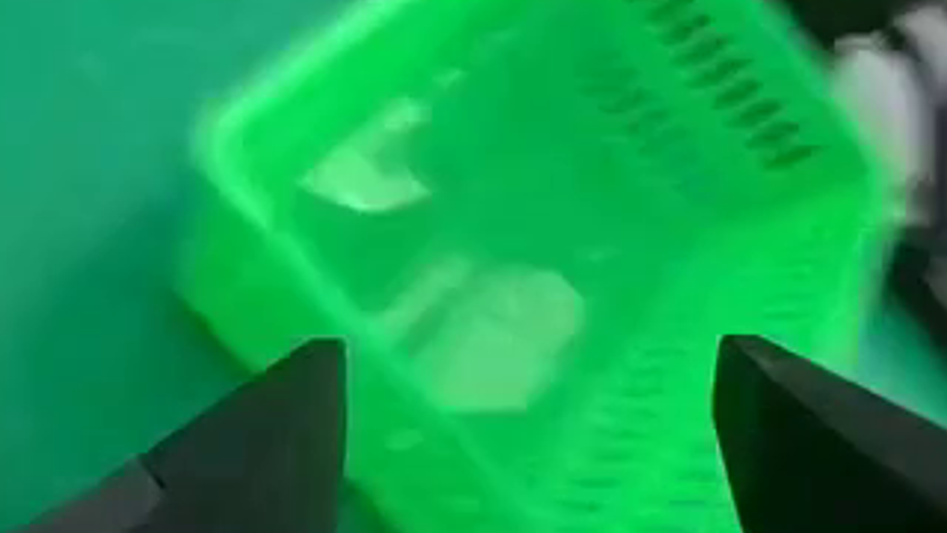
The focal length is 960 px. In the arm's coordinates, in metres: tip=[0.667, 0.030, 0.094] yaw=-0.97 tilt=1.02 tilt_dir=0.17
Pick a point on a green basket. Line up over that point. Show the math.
Green basket: at (540, 235)
Going straight down, the gripper lands at: (249, 496)
Offset right in the image ≈ 0.064 m
Offset up in the image ≈ 0.068 m
Image right, in the arm's axes = (cos(yaw), sin(yaw)) = (cos(-0.97), sin(-0.97)) = (0.565, -0.825)
Image up, in the arm's axes = (-sin(yaw), cos(yaw)) = (0.825, 0.565)
Move = offset right × image right + offset up × image up = 0.064 × (0.565, -0.825) + 0.068 × (0.825, 0.565) = (0.092, -0.014) m
New position = tip + move = (0.667, 0.030) + (0.092, -0.014) = (0.759, 0.016) m
Distance to move = √(0.092² + (-0.014)²) = 0.093 m
Lined up before the move (within 0.02 m)? 0.093 ≥ 0.02, so no
